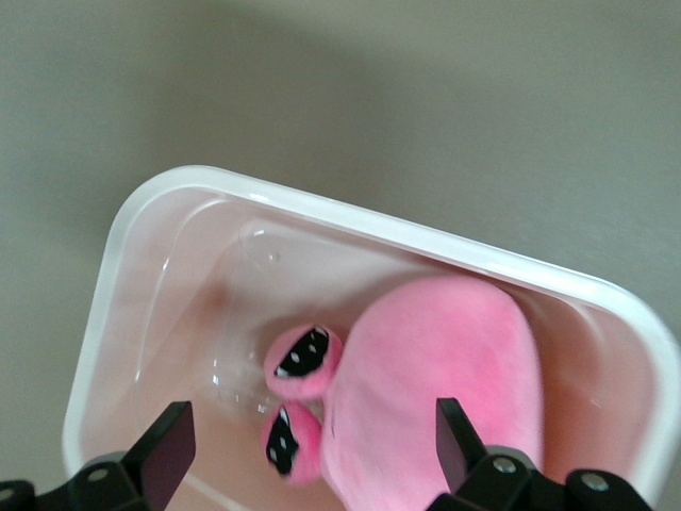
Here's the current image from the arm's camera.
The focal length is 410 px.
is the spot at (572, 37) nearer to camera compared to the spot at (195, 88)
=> Yes
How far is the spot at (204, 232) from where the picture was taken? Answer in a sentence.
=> Seen from the camera, the spot at (204, 232) lies at a depth of 0.318 meters.
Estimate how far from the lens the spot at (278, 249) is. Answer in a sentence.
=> The distance between the lens and the spot at (278, 249) is 0.377 meters.
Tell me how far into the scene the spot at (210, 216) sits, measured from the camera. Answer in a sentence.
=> The camera sees the spot at (210, 216) at a depth of 0.311 meters.
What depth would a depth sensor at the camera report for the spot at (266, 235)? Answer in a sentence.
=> The camera depth at the spot at (266, 235) is 0.375 meters.
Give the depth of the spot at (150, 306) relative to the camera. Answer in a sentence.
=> The camera depth at the spot at (150, 306) is 0.290 meters.
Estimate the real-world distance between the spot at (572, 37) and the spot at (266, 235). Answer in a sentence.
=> Taking depth into account, the spot at (572, 37) and the spot at (266, 235) are 0.306 meters apart.
